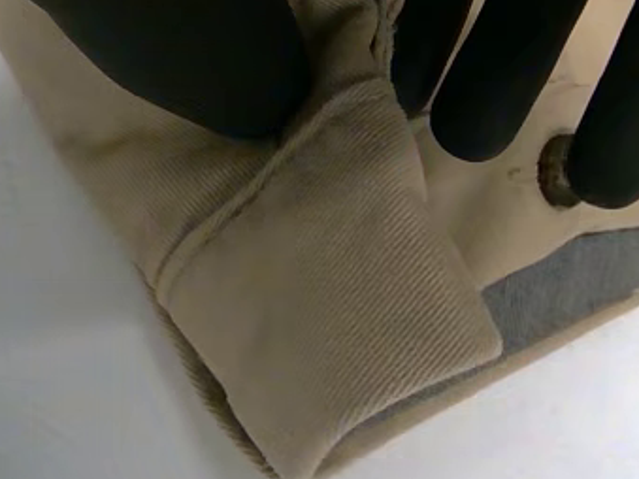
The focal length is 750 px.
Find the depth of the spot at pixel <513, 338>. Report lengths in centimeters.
It's roughly 18.1 cm from the lens.
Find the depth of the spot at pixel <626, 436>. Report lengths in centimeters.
It's roughly 18.8 cm from the lens.
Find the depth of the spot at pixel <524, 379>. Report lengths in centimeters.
It's roughly 17.7 cm from the lens.
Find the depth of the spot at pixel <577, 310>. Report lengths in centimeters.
It's roughly 19.4 cm from the lens.
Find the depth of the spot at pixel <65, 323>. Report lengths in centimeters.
It's roughly 13.1 cm from the lens.
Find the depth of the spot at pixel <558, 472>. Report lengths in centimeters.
It's roughly 17.3 cm from the lens.
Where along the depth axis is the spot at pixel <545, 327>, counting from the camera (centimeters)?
Around 18.7 cm.
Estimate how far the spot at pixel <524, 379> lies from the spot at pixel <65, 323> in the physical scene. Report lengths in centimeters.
Looks like 10.5 cm.
